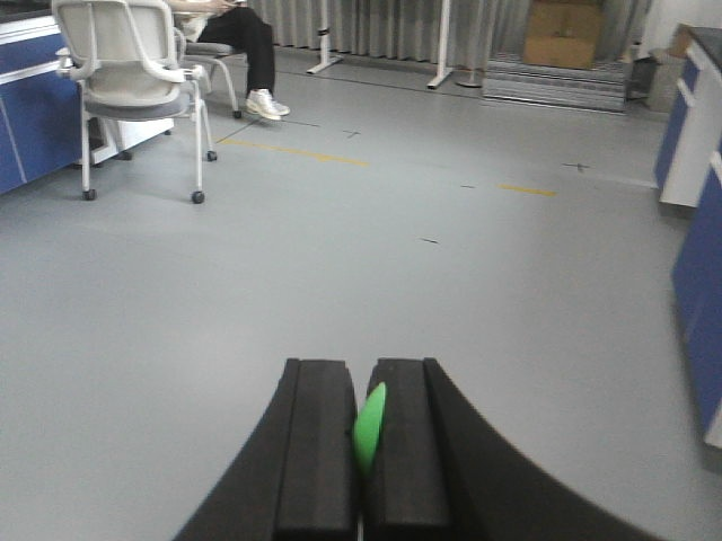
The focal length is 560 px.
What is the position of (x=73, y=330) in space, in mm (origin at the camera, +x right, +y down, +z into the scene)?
(-880, 242, 1727)

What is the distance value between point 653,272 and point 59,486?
2.050 meters

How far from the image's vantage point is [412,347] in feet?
5.612

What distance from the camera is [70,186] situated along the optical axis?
8.651 feet

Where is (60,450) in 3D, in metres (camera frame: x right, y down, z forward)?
(-0.716, 0.474, 1.341)

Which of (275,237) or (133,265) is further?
(275,237)

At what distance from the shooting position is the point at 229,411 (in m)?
1.465

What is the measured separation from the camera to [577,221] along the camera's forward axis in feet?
8.198

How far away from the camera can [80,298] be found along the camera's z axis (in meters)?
1.878

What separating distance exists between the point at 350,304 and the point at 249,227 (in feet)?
2.259

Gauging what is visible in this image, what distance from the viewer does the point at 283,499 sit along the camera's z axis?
76mm

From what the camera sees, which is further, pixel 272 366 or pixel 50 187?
pixel 50 187

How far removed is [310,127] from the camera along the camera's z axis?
11.439ft

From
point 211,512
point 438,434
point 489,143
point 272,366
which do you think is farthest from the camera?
point 489,143

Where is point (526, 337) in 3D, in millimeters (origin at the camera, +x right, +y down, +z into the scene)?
(528, 272, 1778)

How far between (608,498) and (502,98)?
3377 millimetres

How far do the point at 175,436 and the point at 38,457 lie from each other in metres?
0.307

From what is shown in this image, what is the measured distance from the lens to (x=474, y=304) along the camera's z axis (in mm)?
1919

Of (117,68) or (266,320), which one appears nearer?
(266,320)

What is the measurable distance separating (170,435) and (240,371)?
0.880 feet

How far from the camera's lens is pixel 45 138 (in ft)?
8.198

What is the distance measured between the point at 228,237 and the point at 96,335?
691 millimetres

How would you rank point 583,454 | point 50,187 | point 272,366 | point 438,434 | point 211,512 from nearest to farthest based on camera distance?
point 211,512 < point 438,434 < point 583,454 < point 272,366 < point 50,187
